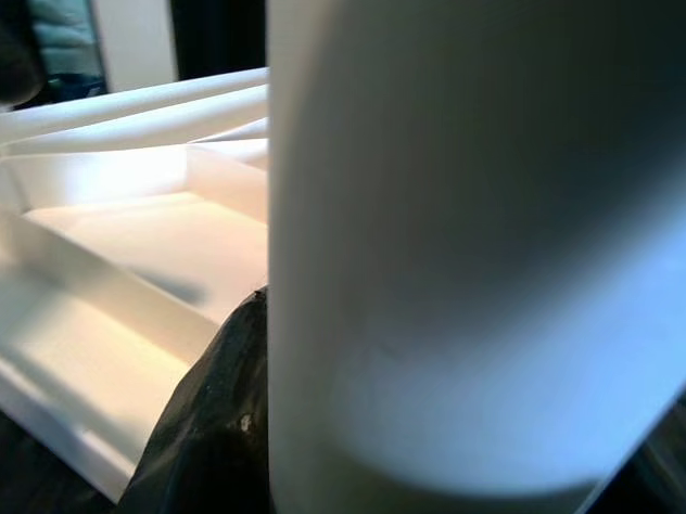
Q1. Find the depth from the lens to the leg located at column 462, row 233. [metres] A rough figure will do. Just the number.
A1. 0.05

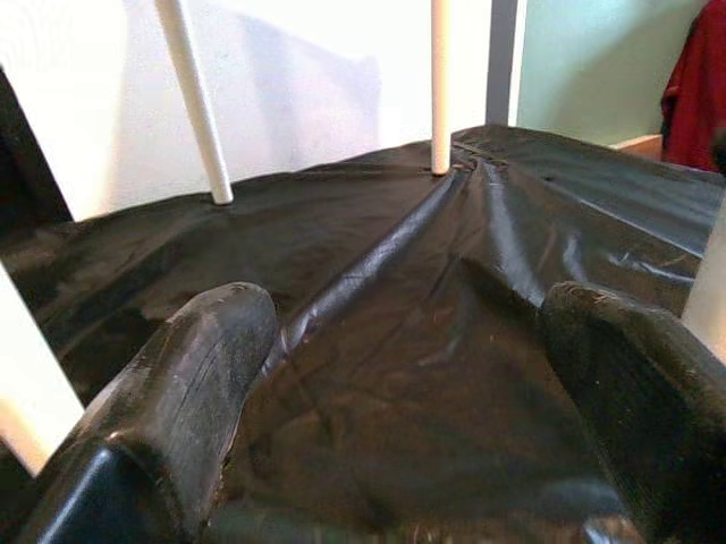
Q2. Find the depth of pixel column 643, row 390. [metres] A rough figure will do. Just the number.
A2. 0.07

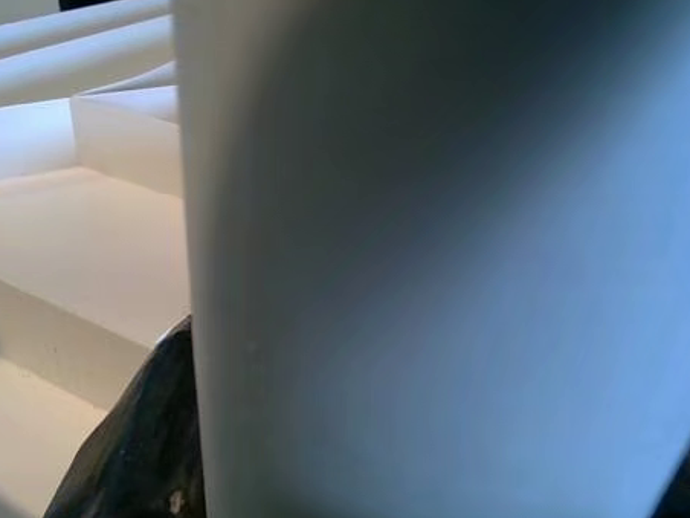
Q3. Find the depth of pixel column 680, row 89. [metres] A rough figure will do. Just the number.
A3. 0.05

